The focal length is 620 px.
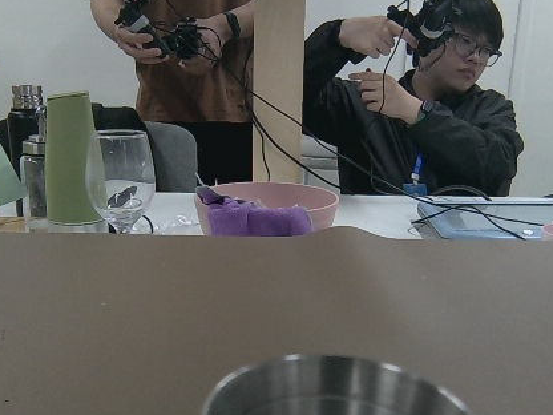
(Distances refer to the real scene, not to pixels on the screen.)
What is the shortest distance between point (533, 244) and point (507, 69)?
81.04 inches

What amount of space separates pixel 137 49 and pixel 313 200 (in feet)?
2.319

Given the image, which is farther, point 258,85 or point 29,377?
point 258,85

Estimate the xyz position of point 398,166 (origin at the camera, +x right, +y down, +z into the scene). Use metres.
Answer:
(0.292, -0.096, 1.505)

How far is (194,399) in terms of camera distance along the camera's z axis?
32.2 cm

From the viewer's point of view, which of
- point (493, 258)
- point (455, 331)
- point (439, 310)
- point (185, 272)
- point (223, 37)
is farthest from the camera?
point (223, 37)

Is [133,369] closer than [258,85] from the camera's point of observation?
Yes

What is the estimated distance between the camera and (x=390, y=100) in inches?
51.10

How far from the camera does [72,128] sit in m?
0.708

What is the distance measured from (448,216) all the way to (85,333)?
751mm

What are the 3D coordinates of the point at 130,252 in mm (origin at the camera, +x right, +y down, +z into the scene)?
(-134, 41, 566)

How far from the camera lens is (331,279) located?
504mm

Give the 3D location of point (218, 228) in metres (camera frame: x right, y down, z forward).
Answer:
(-0.070, 0.025, 0.743)

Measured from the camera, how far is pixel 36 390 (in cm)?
32.7

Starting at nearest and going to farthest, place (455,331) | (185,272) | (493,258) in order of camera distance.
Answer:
(455,331) → (185,272) → (493,258)

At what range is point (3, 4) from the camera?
2.327 metres

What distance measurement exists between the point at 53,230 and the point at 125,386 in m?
0.447

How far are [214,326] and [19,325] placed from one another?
0.131 metres

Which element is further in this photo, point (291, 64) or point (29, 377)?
point (291, 64)

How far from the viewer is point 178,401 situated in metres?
0.320

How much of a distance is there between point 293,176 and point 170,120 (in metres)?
0.488

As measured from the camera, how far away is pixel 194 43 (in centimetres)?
140.3

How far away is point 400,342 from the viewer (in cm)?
39.5
